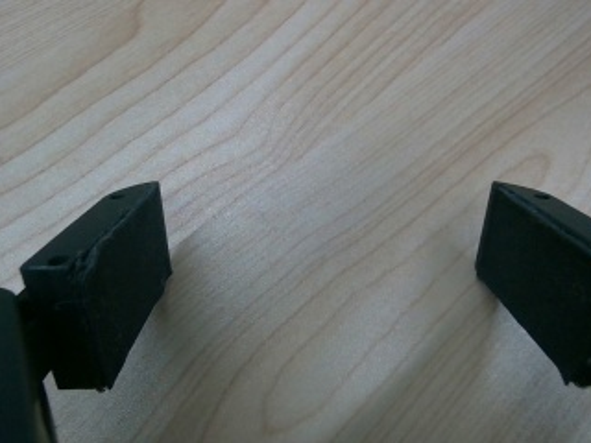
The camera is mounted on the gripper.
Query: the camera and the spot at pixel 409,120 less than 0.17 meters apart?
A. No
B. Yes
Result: B
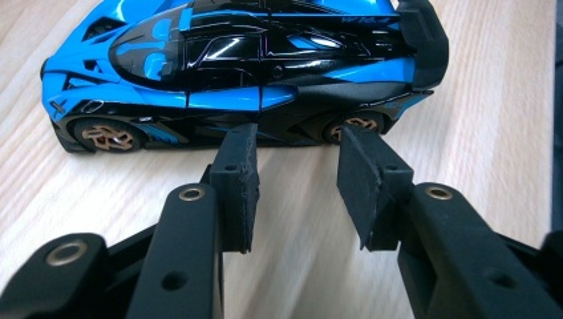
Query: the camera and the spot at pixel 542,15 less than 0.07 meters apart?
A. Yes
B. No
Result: B
